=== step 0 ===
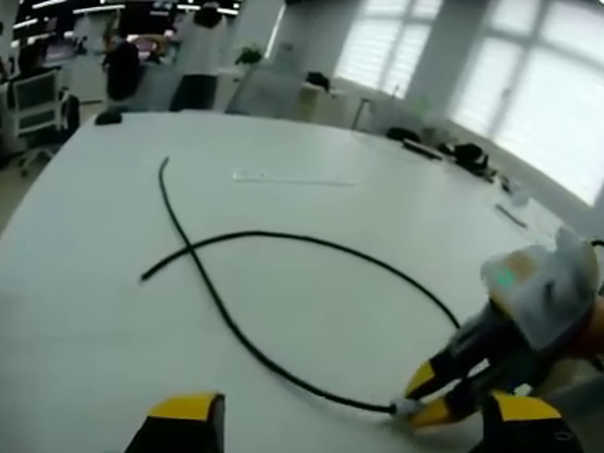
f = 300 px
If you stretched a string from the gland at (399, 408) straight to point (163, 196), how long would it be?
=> Straight line: 0.5 meters.
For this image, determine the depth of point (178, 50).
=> Its depth is about 2.1 meters.
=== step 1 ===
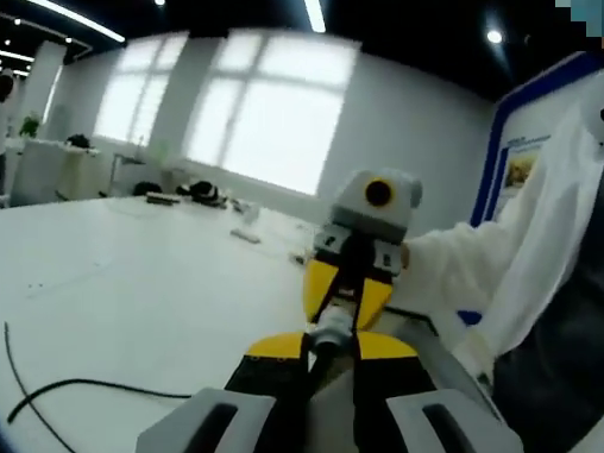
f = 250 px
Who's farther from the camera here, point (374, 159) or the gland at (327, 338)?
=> Point (374, 159) lies farther out.
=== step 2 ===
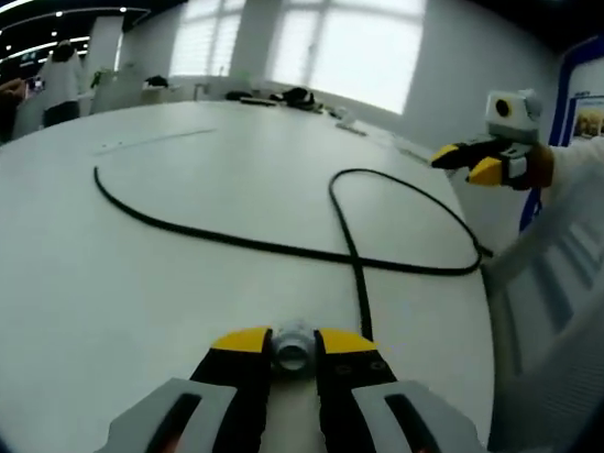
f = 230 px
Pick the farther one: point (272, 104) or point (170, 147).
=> It's point (272, 104).
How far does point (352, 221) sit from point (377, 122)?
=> It's about 2.3 meters.
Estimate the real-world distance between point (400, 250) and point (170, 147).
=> approx 0.4 meters
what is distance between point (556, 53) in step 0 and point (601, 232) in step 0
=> Roughly 1.5 meters.
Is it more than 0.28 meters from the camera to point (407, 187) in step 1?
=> no
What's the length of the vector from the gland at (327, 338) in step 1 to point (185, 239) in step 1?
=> They're about 0.9 meters apart.
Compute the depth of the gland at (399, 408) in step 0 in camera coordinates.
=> About 0.2 meters from the camera.
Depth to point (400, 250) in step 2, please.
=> Approximately 0.2 meters.
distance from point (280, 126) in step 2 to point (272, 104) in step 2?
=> 0.7 meters
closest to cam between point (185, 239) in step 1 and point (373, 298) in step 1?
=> Point (373, 298) in step 1.
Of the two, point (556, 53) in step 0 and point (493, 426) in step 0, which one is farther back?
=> Point (556, 53) in step 0 is more distant.
